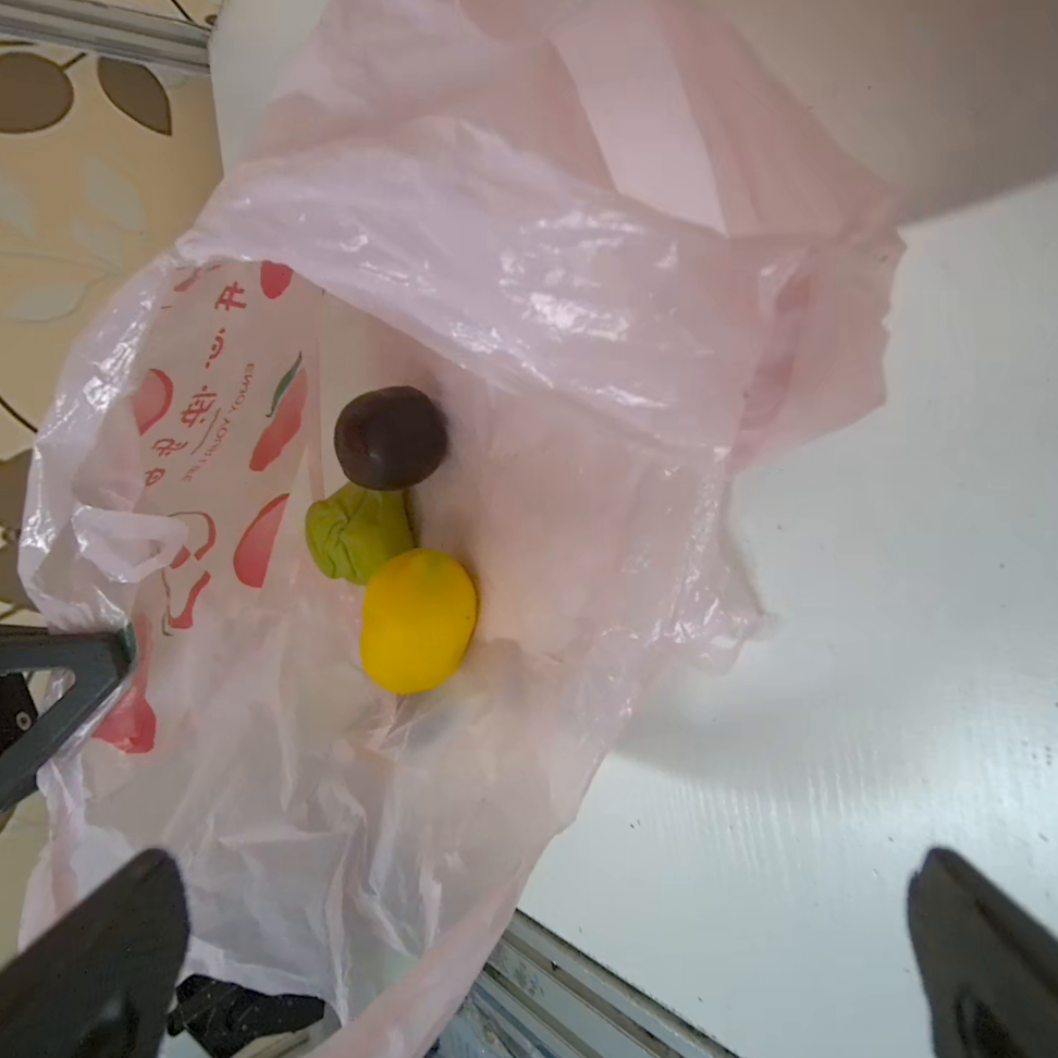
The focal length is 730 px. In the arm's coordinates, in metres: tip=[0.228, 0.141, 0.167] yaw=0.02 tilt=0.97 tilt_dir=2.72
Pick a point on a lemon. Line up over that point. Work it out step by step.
Lemon: pixel (417, 602)
Where the gripper would land: (1027, 637)
Error right in the image ≈ -0.285 m
Error up in the image ≈ -0.048 m (as if seen from straight overhead; perspective puts the point's pixel above the landing spot)
Image right, in the arm's axes = (cos(yaw), sin(yaw)) = (cos(0.02), sin(0.02)) = (1.000, 0.020)
Image up, in the arm's axes = (-sin(yaw), cos(yaw)) = (-0.020, 1.000)
Move = error right × image right + error up × image up = -0.285 × (1.000, 0.020) + (-0.048) × (-0.020, 1.000) = (-0.284, -0.054) m
New position = tip + move = (0.228, 0.141) + (-0.284, -0.054) = (-0.056, 0.087) m
Length of the move = √((-0.284)² + (-0.054)²) = 0.289 m
Lined up already (within 0.02 m)? 0.289 ≥ 0.02, so no
